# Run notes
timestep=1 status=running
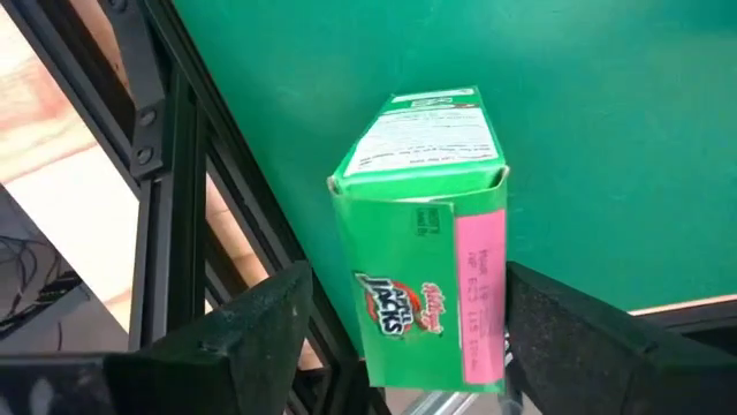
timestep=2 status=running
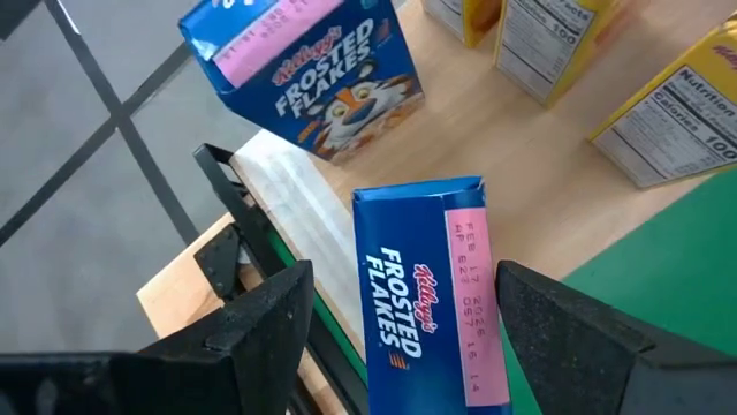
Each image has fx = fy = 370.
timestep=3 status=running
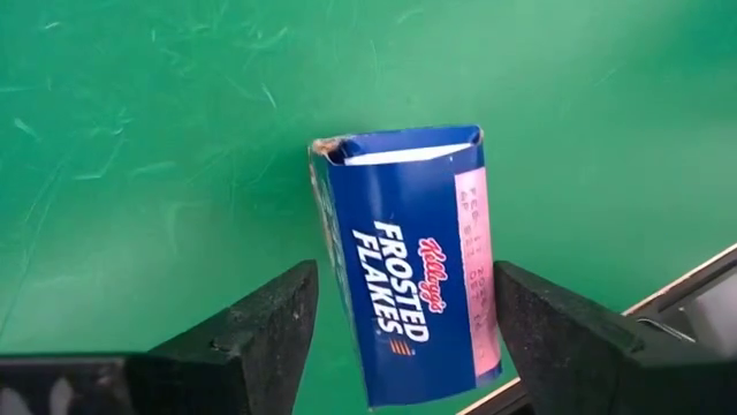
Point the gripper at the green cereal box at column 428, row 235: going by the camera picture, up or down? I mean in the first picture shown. up
